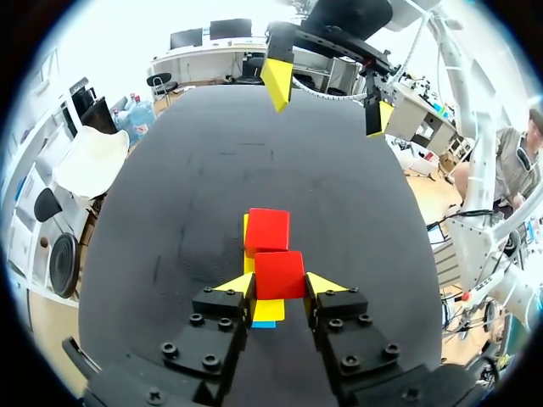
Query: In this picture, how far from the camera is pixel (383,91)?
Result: The depth is 0.129 metres.
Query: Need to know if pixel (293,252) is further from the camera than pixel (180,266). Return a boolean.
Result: false
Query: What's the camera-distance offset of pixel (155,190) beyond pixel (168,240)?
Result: Depth difference is 0.041 metres.
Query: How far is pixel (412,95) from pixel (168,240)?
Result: Close to 2.434 metres.
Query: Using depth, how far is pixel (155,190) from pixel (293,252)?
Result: They're about 0.284 metres apart.
